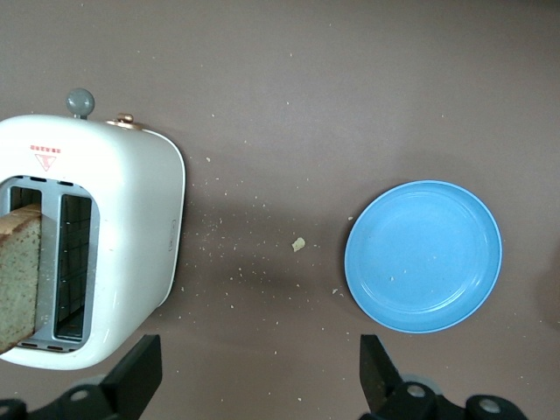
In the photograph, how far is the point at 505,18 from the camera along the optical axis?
406 mm

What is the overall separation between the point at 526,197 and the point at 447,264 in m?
0.13

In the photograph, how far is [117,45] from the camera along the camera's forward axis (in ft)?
1.34

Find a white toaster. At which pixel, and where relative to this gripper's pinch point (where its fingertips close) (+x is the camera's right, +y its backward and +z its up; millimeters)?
(131,201), offset (-117, -120, 73)

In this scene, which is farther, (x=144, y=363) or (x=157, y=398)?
(x=157, y=398)

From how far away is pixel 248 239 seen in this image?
0.45m

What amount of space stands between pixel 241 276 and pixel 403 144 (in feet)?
0.89

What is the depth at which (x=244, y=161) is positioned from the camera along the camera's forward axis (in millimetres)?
430

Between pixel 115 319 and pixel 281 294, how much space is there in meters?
0.22

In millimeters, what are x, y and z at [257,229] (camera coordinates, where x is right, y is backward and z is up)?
(-33, -443, -20)

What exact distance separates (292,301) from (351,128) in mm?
239

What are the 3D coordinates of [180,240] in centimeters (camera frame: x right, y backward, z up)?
(-13.4, -44.5, -3.4)

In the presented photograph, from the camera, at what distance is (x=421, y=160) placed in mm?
431

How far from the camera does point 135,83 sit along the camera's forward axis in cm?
41.6

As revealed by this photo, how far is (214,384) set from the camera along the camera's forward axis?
1.564 ft

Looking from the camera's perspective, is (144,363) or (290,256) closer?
(144,363)

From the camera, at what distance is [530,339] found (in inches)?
18.38

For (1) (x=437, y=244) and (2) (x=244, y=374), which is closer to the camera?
(1) (x=437, y=244)
